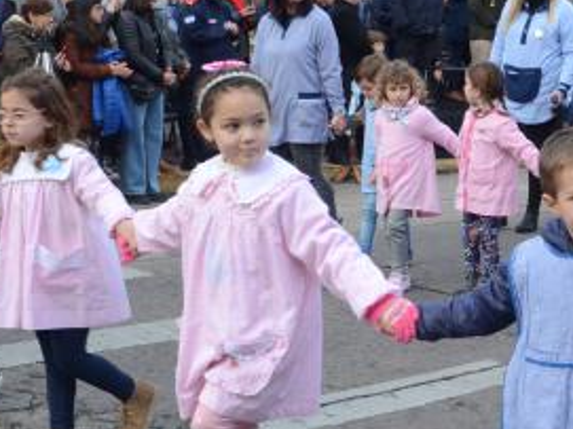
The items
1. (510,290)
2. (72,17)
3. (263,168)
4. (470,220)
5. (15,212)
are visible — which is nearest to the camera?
(510,290)

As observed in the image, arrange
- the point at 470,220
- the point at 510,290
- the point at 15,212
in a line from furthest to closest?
the point at 470,220 → the point at 15,212 → the point at 510,290

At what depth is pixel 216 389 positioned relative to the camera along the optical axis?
12.2 feet

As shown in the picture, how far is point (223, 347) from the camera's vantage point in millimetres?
3737

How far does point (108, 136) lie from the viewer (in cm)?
1133

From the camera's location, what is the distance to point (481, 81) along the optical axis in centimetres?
781

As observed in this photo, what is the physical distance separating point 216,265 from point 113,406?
1913mm

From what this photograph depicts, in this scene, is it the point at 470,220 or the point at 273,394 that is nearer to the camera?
the point at 273,394

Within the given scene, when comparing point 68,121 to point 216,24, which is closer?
point 68,121

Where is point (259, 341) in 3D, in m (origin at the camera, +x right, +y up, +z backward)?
(-0.08, -0.37, -3.71)

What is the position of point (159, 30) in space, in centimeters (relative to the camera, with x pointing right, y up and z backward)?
(-118, 172, -1180)

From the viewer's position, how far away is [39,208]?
4.69 m

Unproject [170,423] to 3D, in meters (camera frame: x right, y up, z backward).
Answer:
(-0.48, -0.86, -5.25)

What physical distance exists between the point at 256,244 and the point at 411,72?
4474 millimetres

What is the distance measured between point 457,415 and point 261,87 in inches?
82.0

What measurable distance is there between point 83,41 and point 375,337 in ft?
18.0

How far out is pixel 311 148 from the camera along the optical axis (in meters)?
8.92

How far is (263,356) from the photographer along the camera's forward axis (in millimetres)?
3711

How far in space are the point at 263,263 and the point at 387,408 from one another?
1.90 metres

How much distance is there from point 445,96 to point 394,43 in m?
0.91

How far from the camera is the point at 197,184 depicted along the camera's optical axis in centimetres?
390

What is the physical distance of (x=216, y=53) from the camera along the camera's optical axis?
12256 millimetres

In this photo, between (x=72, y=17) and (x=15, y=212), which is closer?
(x=15, y=212)
